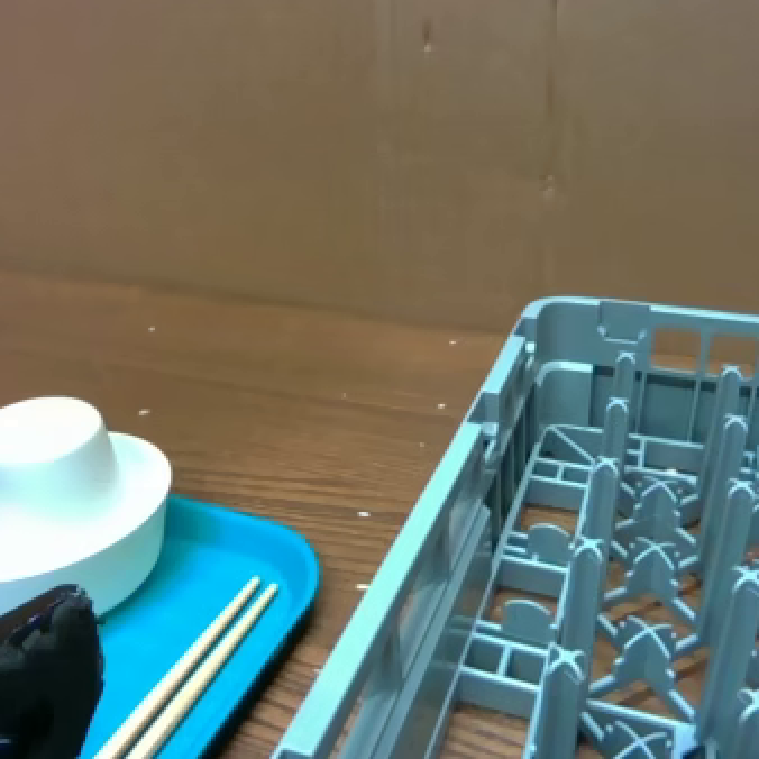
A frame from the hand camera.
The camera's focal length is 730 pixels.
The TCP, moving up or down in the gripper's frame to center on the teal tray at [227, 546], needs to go 17.9 cm down.
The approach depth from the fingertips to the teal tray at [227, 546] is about 23.8 cm.
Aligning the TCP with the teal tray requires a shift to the left.
